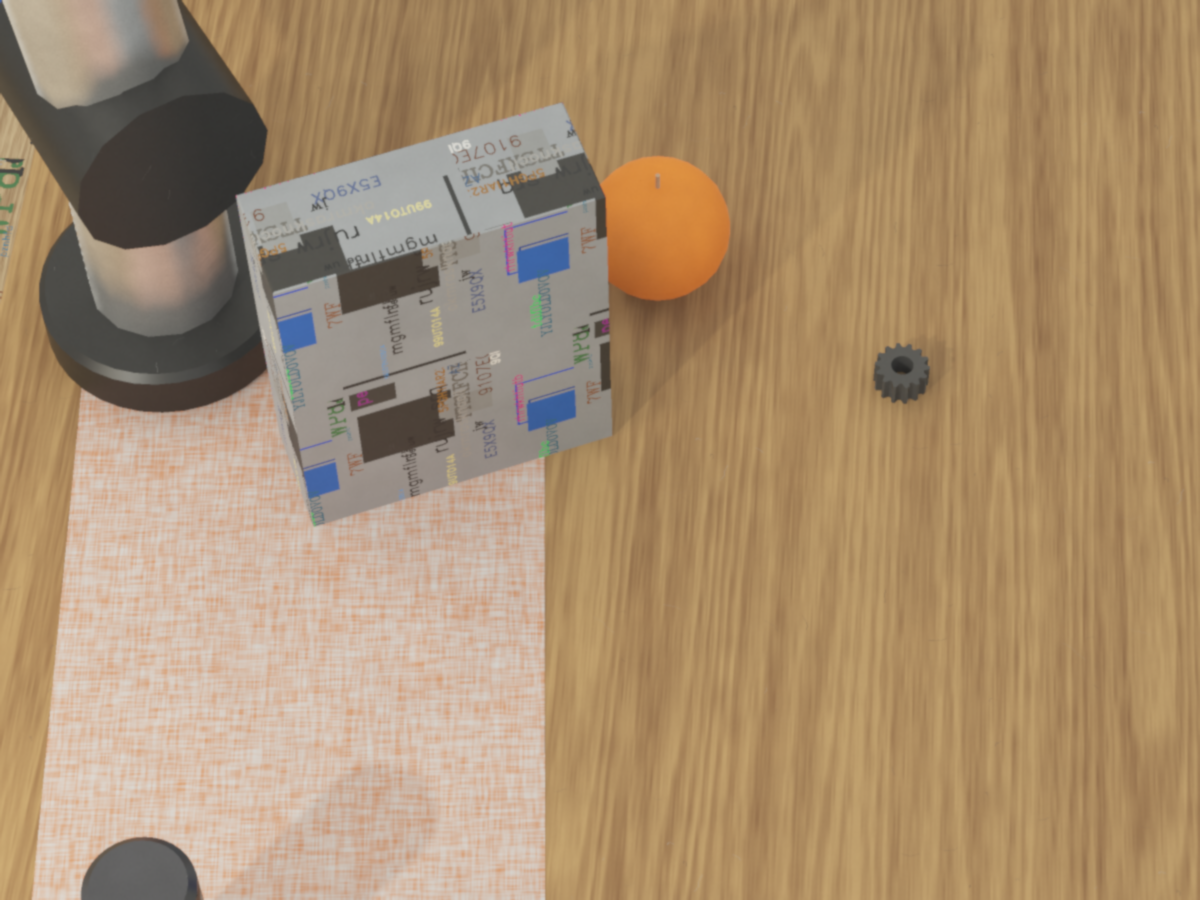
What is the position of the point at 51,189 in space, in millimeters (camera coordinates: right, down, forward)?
(-315, -150, 1824)

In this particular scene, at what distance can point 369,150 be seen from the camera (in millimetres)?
1835

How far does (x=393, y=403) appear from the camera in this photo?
5.331 feet

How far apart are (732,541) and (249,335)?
0.285 metres

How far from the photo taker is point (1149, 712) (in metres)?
1.622

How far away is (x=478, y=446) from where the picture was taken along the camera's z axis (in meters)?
1.684

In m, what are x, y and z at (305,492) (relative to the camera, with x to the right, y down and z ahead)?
(-0.155, 0.022, 1.674)

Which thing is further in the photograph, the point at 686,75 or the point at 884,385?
the point at 686,75

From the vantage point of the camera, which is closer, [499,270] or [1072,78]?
[499,270]

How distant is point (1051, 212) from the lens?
5.910ft

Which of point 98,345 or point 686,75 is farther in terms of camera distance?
point 686,75

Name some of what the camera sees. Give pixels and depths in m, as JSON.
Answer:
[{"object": "gear", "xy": [902, 364], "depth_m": 1.736}]

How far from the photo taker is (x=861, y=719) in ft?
5.324

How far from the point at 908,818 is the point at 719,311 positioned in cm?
32.8

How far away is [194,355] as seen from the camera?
5.620ft

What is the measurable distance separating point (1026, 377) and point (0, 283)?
1232mm

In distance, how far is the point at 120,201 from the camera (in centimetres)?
158.3

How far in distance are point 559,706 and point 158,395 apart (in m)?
0.285
